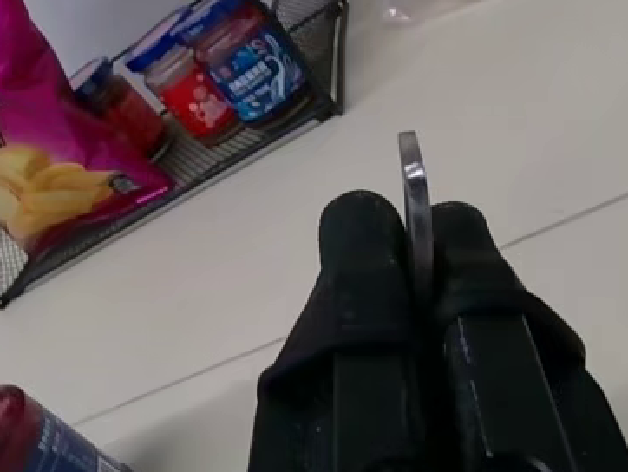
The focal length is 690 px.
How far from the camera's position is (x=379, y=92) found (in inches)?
15.37

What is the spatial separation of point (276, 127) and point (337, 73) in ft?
0.177

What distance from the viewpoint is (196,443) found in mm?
264

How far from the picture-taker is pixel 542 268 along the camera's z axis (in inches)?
8.76

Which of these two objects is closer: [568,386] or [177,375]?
[568,386]

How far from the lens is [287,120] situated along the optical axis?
16.60 inches

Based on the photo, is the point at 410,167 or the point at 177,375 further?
the point at 177,375

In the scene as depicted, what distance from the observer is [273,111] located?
41.5 centimetres

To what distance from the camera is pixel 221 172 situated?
43.1cm

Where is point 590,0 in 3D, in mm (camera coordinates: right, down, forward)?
(139, -118, 326)

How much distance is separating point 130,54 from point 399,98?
199 mm

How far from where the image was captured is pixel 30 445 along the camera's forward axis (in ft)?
0.722

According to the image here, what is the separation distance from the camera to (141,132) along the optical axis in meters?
0.517

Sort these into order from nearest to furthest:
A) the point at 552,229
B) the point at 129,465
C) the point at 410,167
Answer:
the point at 410,167 < the point at 552,229 < the point at 129,465

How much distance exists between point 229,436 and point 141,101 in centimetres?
33.8

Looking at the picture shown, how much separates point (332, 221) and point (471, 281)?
24 millimetres

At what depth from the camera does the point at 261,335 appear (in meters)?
0.289

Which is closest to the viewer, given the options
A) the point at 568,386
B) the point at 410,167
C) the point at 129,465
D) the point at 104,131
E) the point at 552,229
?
the point at 568,386

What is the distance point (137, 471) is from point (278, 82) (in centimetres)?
23.3

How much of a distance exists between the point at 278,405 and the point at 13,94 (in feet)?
1.338

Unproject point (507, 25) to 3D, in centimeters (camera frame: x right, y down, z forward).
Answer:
(10.6, -11.5, 35.8)

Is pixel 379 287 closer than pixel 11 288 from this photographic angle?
Yes

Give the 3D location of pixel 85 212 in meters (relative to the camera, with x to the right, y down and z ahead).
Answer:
(-0.157, -0.017, 0.473)
